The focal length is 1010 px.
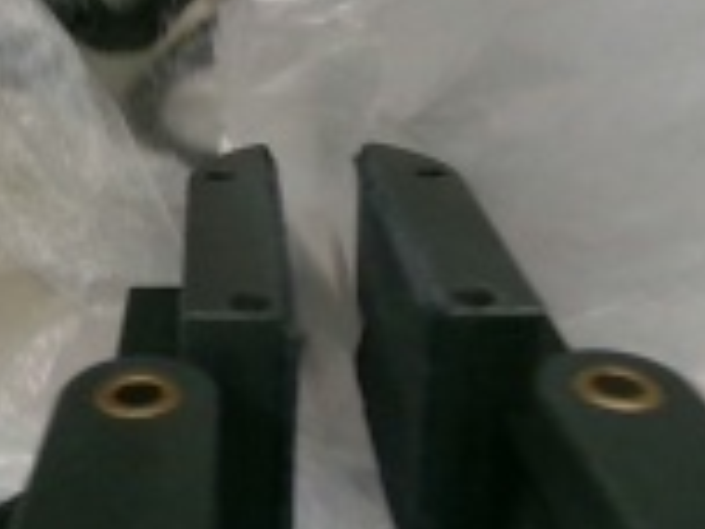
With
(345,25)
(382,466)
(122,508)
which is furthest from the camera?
(345,25)

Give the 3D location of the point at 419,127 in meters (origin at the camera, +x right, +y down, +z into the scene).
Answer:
(0.010, -0.021, 0.155)

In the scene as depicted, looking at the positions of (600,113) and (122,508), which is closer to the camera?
(122,508)

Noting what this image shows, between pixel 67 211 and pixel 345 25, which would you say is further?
pixel 345 25

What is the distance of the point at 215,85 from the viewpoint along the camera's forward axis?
150mm

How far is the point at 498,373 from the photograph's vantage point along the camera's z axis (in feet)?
0.25

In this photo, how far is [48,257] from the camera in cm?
12.5

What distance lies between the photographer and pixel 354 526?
10.7 centimetres

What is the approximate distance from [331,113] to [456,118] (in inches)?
0.81

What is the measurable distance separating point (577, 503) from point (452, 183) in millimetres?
38

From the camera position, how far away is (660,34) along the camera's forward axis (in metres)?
0.17

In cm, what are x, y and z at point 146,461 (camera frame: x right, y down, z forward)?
(-1.3, 1.2, 6.2)

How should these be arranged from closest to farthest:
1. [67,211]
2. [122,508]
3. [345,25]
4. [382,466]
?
[122,508] → [382,466] → [67,211] → [345,25]

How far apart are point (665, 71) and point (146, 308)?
11.1 cm

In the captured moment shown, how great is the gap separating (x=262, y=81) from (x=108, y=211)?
36mm

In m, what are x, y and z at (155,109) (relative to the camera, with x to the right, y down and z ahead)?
(-0.029, -0.023, 0.144)

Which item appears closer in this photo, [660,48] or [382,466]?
[382,466]

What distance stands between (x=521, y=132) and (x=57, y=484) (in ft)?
0.37

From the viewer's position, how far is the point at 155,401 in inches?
2.72

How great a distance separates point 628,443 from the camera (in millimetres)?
65

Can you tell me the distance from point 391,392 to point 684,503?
29mm

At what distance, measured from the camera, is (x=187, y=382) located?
0.227 ft

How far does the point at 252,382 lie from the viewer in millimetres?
75
